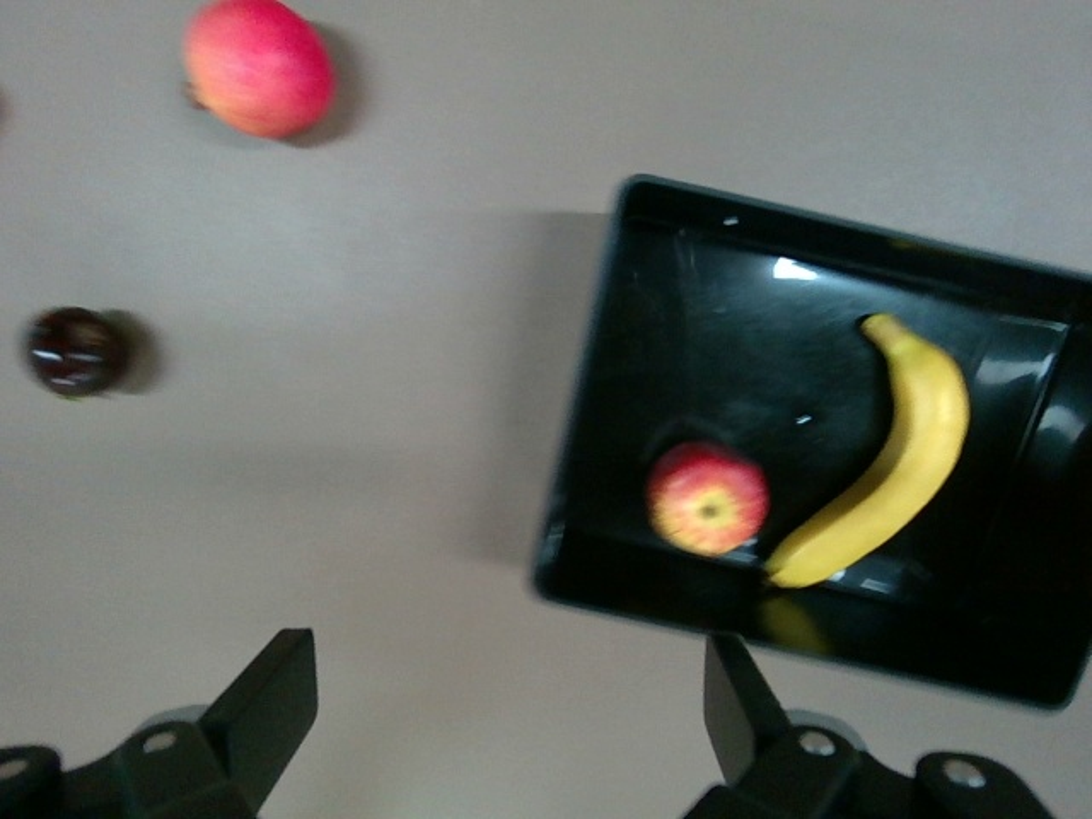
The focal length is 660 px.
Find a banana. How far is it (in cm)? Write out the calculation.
Pixel: (903, 463)
Opposite edges: (836, 573), (929, 342)
Size in the image = √((929 - 836)² + (573 - 342)²) = 249 px
Real size ≈ 16.1 cm
Distance = focal length × real size / size in the image = 660 × 16.1 / 249 = 42.7 cm
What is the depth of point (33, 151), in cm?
44.5
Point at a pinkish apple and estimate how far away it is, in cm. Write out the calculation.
Pixel: (256, 67)
Opposite edges: (185, 69), (333, 69)
Size in the image = 333 - 185 = 148 px
Real size ≈ 8.1 cm
Distance = focal length × real size / size in the image = 660 × 8.1 / 148 = 36.1 cm
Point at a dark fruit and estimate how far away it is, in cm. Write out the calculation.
Pixel: (74, 348)
Opposite edges: (77, 307), (77, 396)
Size in the image = 396 - 307 = 89 px
Real size ≈ 5.8 cm
Distance = focal length × real size / size in the image = 660 × 5.8 / 89 = 43.0 cm
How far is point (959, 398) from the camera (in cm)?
40.4
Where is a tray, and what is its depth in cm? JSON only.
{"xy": [736, 307], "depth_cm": 44.2}
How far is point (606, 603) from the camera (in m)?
0.40
